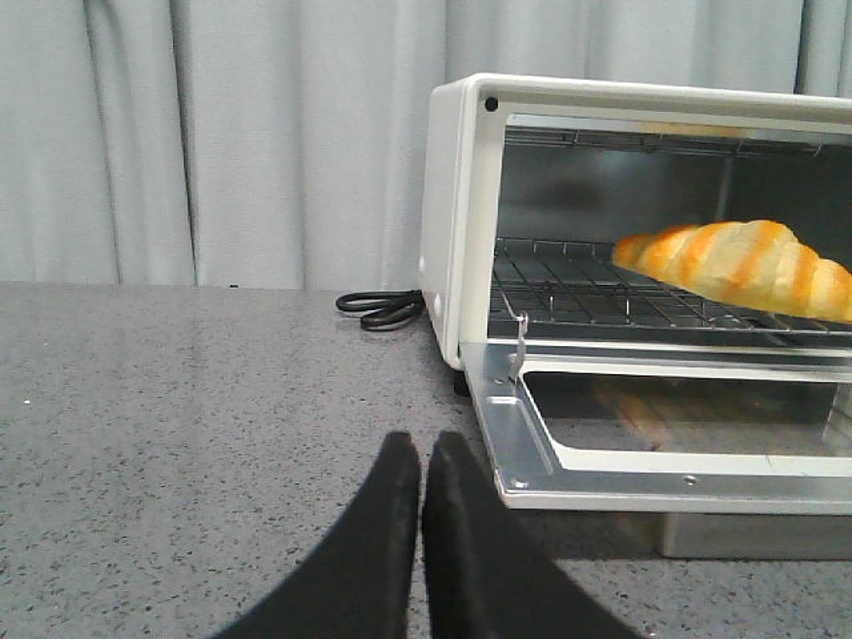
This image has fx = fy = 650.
**Question:** is the glossy golden-orange croissant-shaped bread @ (752, 265) more right than the gripper fingers
Yes or no?
**Answer:** yes

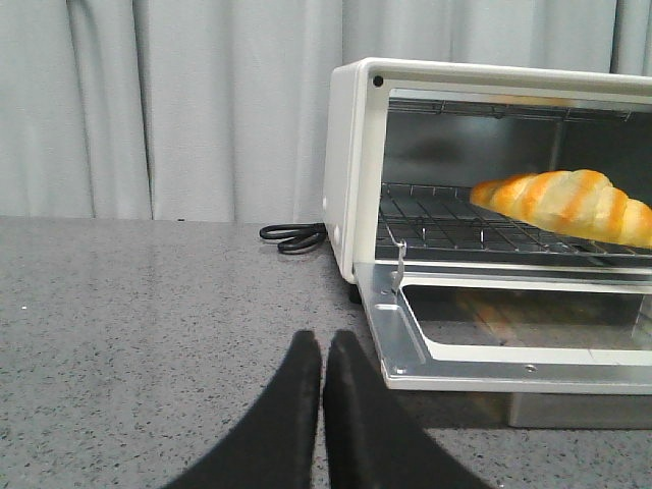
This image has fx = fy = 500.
**Question:** is the bread @ (578, 203) more right than the gripper fingers
Yes or no?
**Answer:** yes

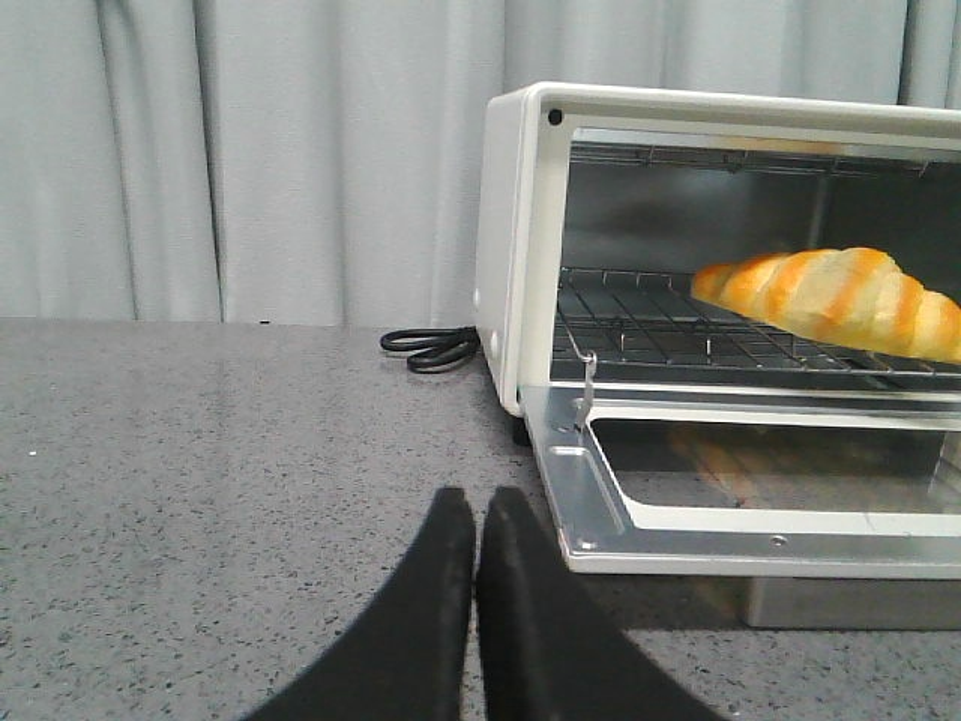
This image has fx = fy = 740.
**Question:** is the bread @ (852, 299) more right than the gripper fingers
Yes or no?
**Answer:** yes

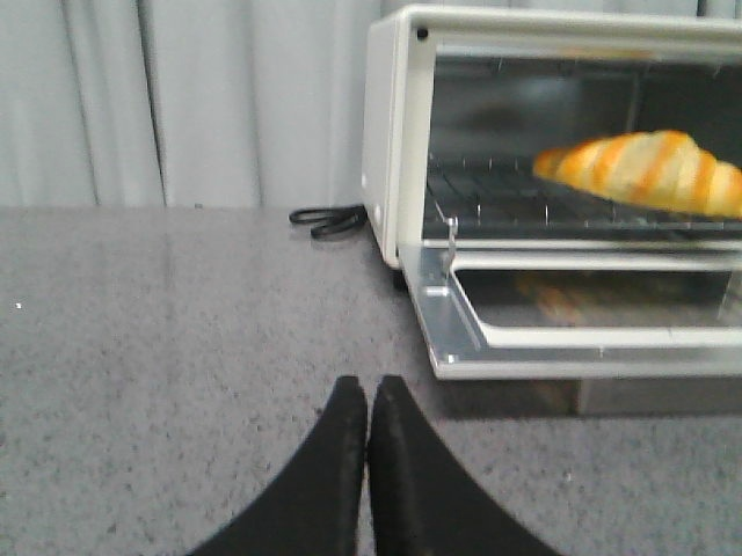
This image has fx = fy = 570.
**Question:** is the glossy golden-orange croissant-shaped bread @ (657, 170) more right than the gripper fingers
Yes or no?
**Answer:** yes

